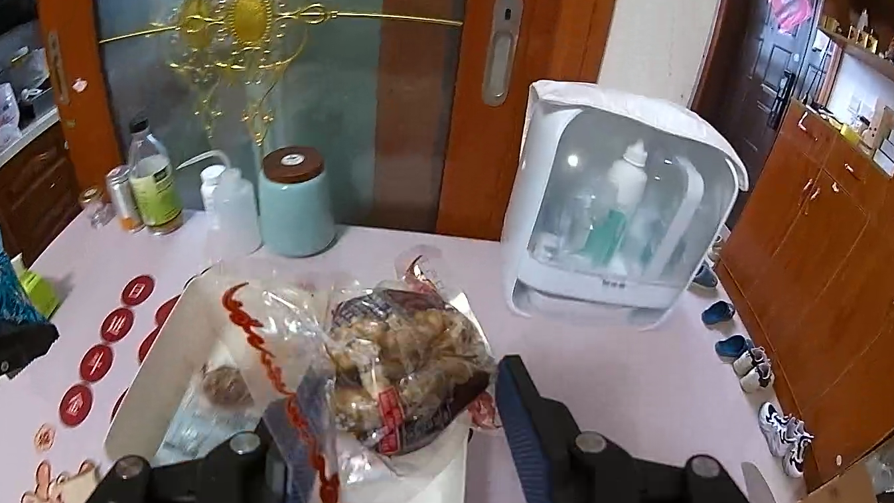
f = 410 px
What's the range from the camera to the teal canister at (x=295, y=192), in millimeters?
511 mm.
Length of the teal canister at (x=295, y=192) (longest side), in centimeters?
15.8 cm.
